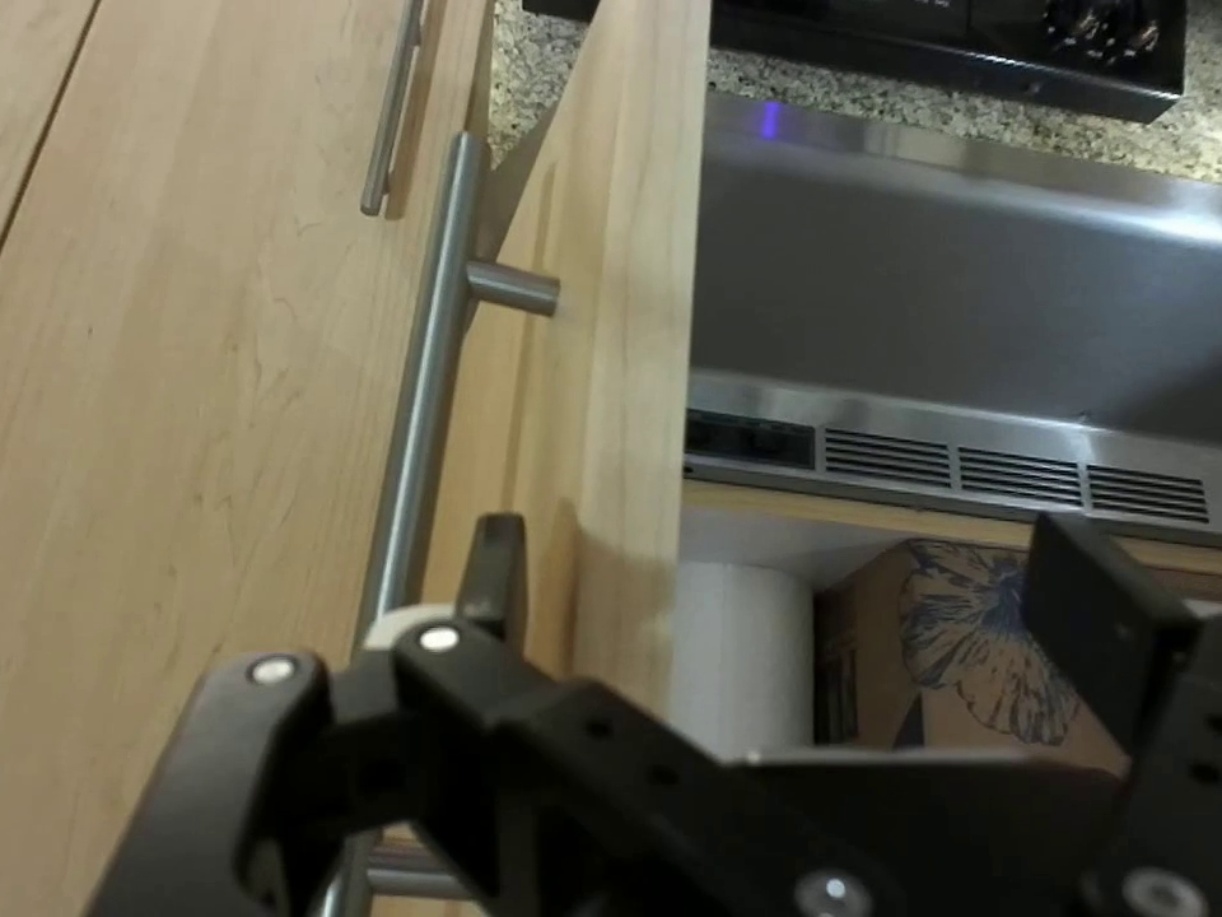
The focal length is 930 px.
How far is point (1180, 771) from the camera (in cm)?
8.6
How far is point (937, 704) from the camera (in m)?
0.57
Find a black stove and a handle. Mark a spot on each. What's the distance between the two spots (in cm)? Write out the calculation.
Black stove: at (1086, 55), depth ≈ 104.9 cm
Handle: at (378, 176), depth ≈ 56.5 cm
Gap in the image plane ≈ 73.2 cm
Depth gap = 104.9 - 56.5 = 48.4 cm
Distance = √(gap in the image plane² + depth gap²) = √(73.2² + 48.4²) = 87.8 cm
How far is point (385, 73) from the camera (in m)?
0.63
